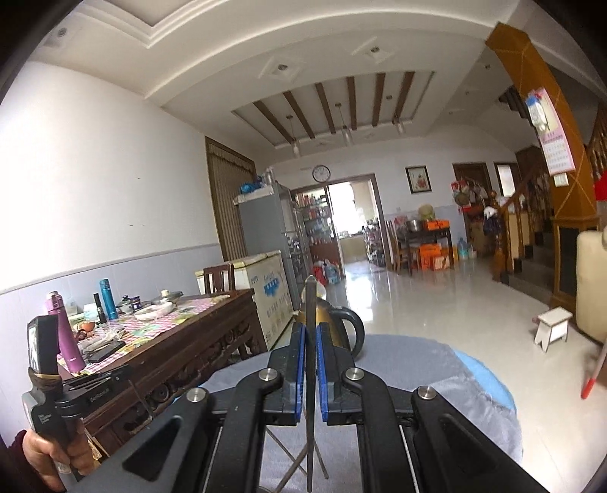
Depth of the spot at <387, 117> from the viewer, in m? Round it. 3.3 m
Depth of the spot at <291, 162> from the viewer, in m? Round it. 4.7 m
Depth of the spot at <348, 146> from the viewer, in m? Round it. 4.4 m
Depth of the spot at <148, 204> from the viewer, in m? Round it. 1.6 m
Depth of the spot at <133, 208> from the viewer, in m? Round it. 1.4 m
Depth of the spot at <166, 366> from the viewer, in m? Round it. 0.6 m
